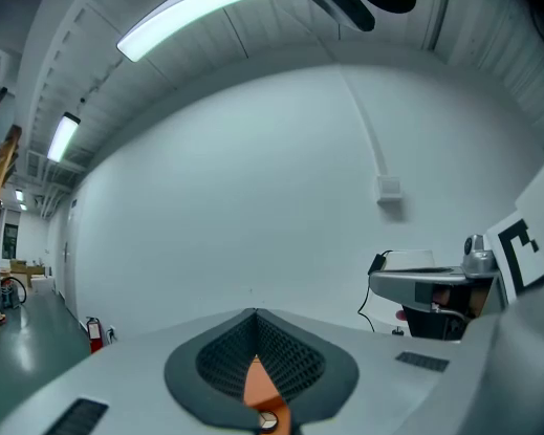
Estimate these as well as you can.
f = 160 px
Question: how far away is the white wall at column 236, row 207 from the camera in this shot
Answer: roughly 0.65 m

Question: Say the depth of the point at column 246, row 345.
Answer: roughly 0.08 m

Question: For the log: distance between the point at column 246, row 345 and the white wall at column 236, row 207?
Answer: roughly 0.60 m

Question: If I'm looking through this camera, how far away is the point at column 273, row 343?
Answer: roughly 0.08 m

